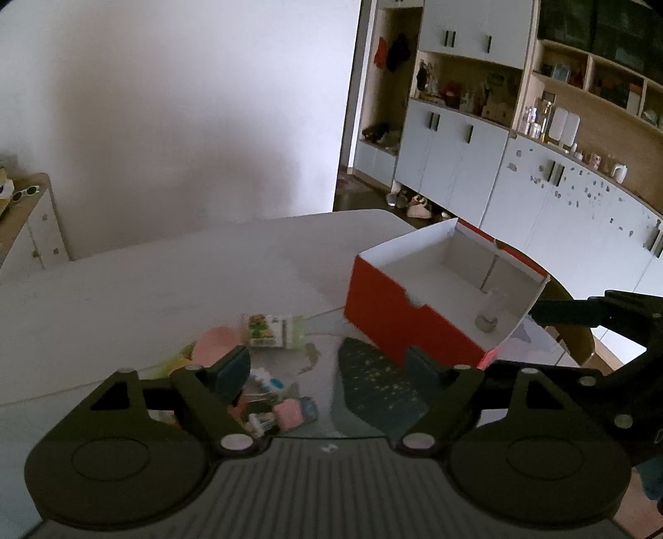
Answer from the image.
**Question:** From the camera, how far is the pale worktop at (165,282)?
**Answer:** 472 mm.

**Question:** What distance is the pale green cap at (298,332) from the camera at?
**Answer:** 382 mm.

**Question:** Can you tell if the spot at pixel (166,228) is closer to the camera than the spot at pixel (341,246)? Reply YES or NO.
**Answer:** NO.

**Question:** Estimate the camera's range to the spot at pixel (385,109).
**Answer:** 2899 mm.

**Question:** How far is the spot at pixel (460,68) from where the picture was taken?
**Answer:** 2059 mm.

